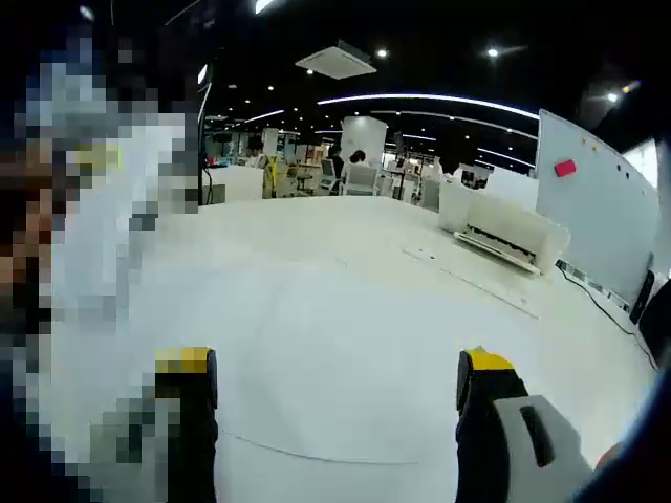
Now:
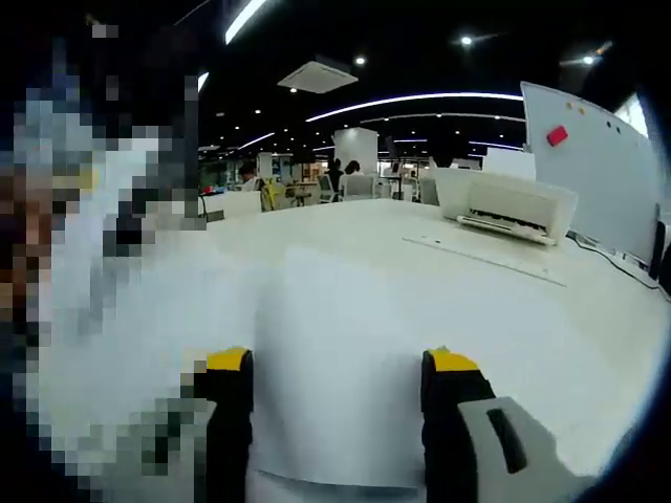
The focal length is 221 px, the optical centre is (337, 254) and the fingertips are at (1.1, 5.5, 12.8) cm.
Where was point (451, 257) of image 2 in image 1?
[441, 275]
